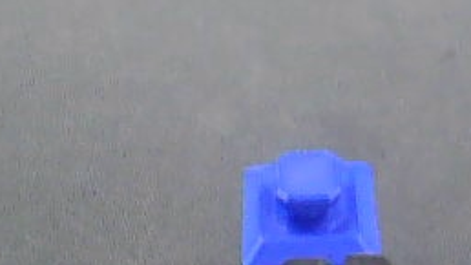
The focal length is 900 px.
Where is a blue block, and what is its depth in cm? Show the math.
Pixel: (311, 209)
Endpoints: (241, 240), (377, 225)
Span in pixels = √((377 − 241)² + (240 − 225)²) = 137 px
Actual span ≈ 4.7 cm
Depth = focal length × actual span ÷ span in pixels = 900 × 4.7 ÷ 137 = 30.9 cm
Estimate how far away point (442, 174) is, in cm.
42.3
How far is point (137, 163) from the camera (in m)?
0.426
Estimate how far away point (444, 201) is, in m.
0.410
